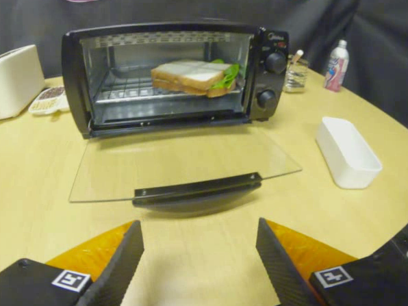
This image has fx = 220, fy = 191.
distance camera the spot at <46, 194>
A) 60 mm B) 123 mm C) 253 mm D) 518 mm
C)
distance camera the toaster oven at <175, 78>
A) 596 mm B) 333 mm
B)
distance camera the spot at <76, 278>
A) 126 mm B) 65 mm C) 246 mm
B)
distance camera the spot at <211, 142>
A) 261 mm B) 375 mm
B)
